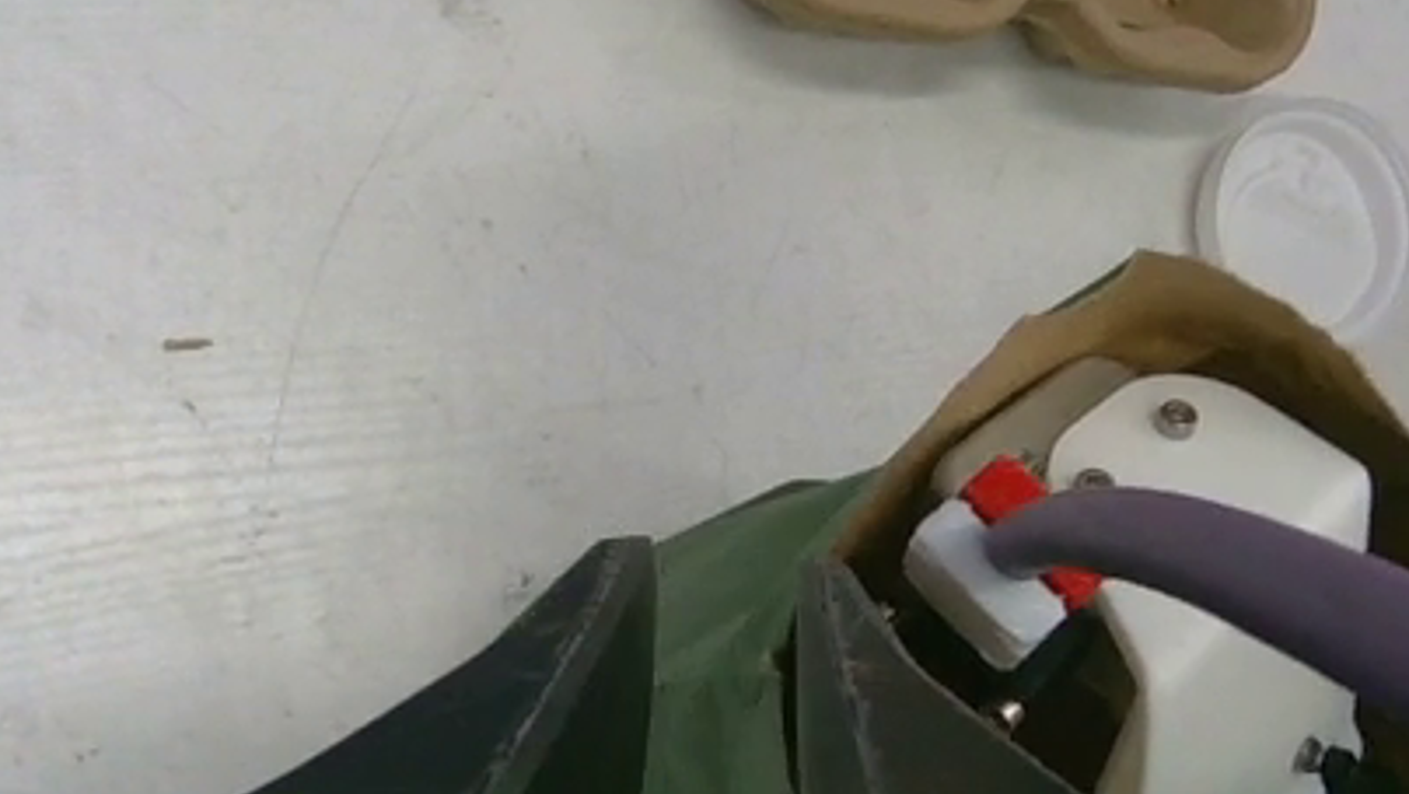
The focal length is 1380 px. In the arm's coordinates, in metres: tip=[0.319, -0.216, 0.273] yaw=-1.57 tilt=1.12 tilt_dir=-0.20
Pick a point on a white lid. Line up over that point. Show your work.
White lid: pixel (1305, 211)
Spot straight below the gripper: (400, 647)
Offset right in the image ≈ 0.318 m
Offset up in the image ≈ 0.168 m
Image right, in the arm's axes = (cos(yaw), sin(yaw)) = (cos(-1.57), sin(-1.57)) = (0.001, -1.000)
Image up, in the arm's axes = (-sin(yaw), cos(yaw)) = (1.000, 0.001)
Move = offset right × image right + offset up × image up = 0.318 × (0.001, -1.000) + 0.168 × (1.000, 0.001) = (0.168, -0.318) m
Target = tip + move = (0.319, -0.216) + (0.168, -0.318) = (0.487, -0.534) m
Length of the move = √(0.168² + (-0.318)²) = 0.360 m
Lined up to begin with (within 0.02 m)? 0.360 ≥ 0.02, so no
